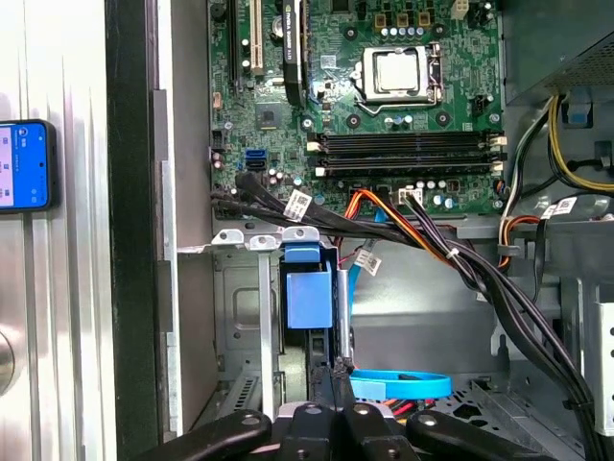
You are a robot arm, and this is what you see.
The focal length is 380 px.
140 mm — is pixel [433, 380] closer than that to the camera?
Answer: No.
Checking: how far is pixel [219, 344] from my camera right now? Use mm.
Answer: Around 329 mm.
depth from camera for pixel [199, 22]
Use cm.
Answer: Around 29.7 cm.
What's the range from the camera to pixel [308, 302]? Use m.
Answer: Around 0.178 m.
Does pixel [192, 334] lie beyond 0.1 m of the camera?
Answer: Yes.
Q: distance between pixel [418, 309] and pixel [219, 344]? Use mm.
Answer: Around 177 mm.
